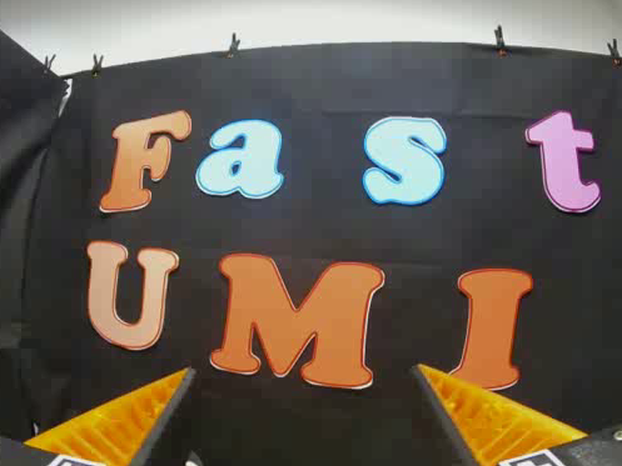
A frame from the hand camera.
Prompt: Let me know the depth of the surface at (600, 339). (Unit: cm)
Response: The depth is 71.2 centimeters.

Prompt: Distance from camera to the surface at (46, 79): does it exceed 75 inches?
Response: no

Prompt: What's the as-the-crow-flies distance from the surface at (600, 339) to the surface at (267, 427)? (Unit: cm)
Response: That's roughly 76.7 centimeters.

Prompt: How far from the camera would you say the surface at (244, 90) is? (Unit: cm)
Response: Roughly 106.8 centimeters from the viewpoint.

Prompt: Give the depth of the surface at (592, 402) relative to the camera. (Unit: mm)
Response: The camera is 674 millimeters from the surface at (592, 402).

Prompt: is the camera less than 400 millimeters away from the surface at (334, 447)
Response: no

